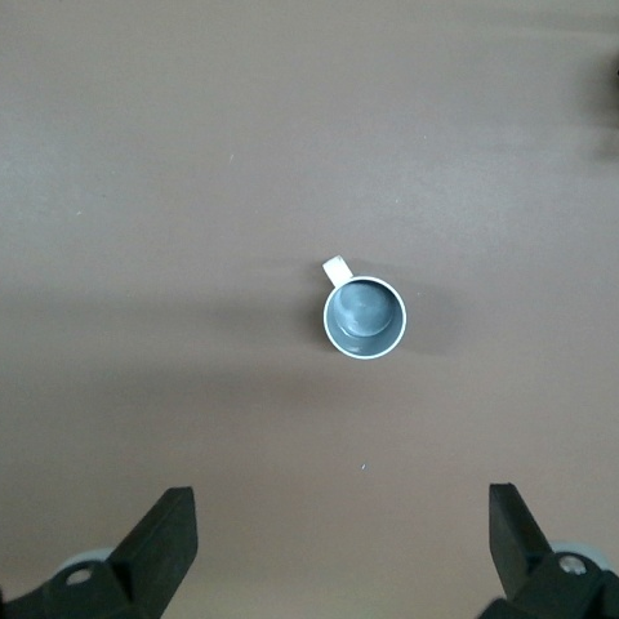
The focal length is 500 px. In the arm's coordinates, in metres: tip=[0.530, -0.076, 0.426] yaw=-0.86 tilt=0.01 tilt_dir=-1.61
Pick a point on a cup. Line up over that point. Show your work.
Cup: at (364, 316)
Going straight down, the gripper lands at: (360, 316)
Offset right in the image ~ 0.004 m
Offset up in the image ~ 0.000 m
Image right, in the arm's axes = (cos(yaw), sin(yaw)) = (cos(-0.86), sin(-0.86)) = (0.652, -0.758)
Image up, in the arm's axes = (-sin(yaw), cos(yaw)) = (0.758, 0.652)
Move = offset right * image right + offset up * image up = 0.004 * (0.652, -0.758) + 0.000 * (0.758, 0.652) = (0.003, -0.003) m
New position = tip + move = (0.530, -0.076) + (0.003, -0.003) = (0.533, -0.079) m
Distance to move = sqrt(0.003**2 + (-0.003)**2) = 0.004 m
Already lined up (within 0.02 m)? 0.004 < 0.02, so yes
